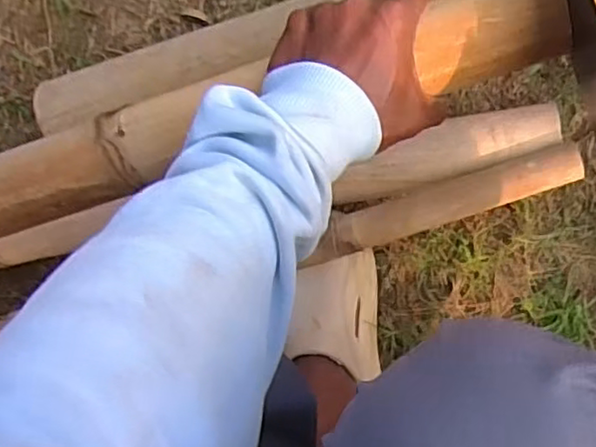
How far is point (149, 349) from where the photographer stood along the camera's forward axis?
265 millimetres

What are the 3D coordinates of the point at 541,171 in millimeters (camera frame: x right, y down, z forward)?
(204, -43, 516)

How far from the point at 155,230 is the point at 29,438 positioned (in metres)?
0.105

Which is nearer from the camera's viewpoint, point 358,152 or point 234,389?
point 234,389

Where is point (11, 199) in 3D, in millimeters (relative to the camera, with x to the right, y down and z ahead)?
(-199, -13, 503)

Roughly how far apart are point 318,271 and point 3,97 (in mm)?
393

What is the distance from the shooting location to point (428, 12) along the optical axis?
401 millimetres

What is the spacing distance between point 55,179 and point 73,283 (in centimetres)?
23.7

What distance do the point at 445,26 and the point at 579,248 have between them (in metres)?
0.279

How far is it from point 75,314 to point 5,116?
0.547 meters

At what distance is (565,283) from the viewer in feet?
1.845

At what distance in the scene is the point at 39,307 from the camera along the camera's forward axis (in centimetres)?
26.6

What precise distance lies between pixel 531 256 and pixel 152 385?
0.420 m

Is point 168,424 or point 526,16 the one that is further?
point 526,16

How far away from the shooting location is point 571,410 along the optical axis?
0.607 feet

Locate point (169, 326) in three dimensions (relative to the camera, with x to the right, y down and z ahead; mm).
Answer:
(-51, 44, 274)

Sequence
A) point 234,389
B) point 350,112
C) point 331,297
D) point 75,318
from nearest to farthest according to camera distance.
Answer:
point 75,318
point 234,389
point 350,112
point 331,297

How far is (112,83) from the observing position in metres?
0.614

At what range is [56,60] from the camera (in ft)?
2.415

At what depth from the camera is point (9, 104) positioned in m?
0.743

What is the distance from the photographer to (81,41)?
2.394 feet

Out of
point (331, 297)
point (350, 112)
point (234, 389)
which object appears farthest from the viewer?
point (331, 297)
